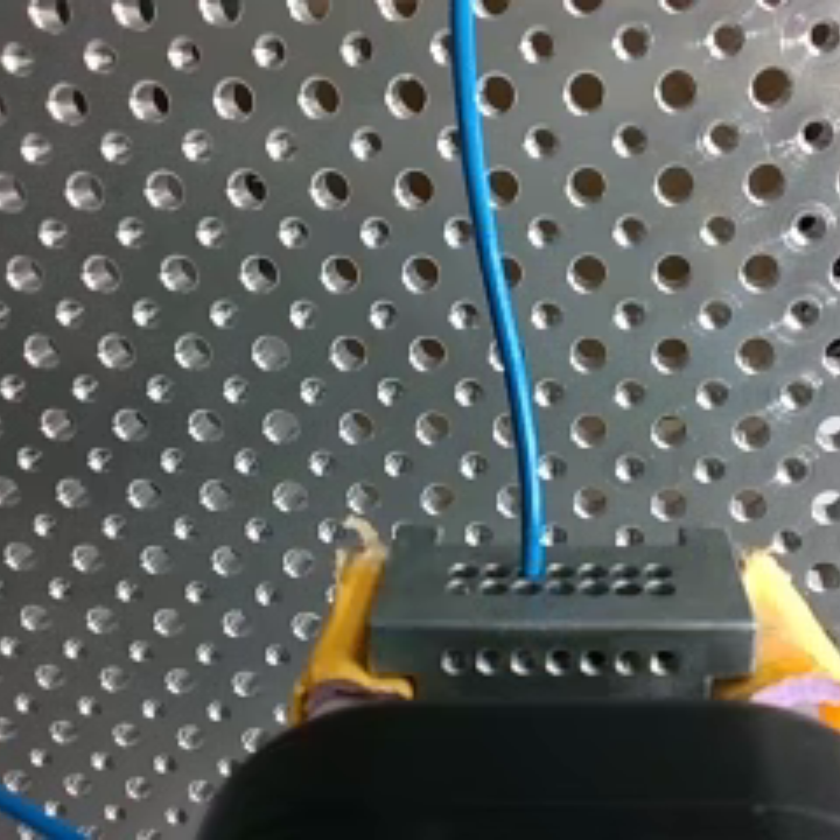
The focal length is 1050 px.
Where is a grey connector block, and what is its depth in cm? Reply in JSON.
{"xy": [628, 628], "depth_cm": 10.8}
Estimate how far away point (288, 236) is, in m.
0.255
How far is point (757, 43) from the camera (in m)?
0.226
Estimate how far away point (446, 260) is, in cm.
25.1
